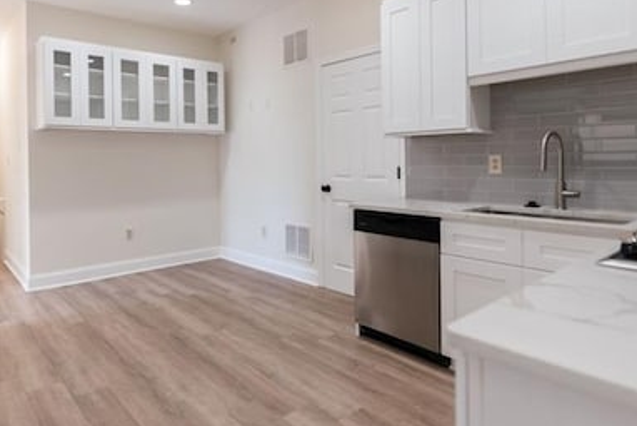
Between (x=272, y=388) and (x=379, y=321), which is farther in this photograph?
(x=379, y=321)

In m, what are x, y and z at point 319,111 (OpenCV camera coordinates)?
(-0.01, -0.93, 4.16)

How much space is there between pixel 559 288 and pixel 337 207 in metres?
3.16

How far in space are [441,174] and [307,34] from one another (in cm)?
192

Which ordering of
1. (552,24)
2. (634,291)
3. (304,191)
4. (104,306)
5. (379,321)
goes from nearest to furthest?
(634,291), (552,24), (379,321), (104,306), (304,191)

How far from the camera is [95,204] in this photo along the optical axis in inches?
179

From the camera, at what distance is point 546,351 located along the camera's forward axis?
0.77 m

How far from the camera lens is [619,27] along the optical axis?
2.24 meters

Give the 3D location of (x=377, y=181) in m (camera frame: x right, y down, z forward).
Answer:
(0.46, -0.27, 3.83)

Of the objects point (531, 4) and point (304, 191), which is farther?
point (304, 191)

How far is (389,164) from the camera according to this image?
371 centimetres

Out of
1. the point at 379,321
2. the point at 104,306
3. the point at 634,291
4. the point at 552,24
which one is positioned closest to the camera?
the point at 634,291

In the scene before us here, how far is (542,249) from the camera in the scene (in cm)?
236

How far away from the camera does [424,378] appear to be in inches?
106

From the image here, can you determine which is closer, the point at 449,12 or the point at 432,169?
the point at 449,12

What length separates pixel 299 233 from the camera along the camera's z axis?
4621mm

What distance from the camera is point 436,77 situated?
2917 mm

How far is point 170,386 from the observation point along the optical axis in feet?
8.29

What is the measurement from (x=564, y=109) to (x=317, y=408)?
2.09 meters

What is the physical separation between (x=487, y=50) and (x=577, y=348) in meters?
2.27

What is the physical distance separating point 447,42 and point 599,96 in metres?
0.84

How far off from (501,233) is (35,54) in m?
4.10

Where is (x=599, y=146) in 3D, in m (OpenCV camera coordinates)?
(1.48, -0.38, 2.67)
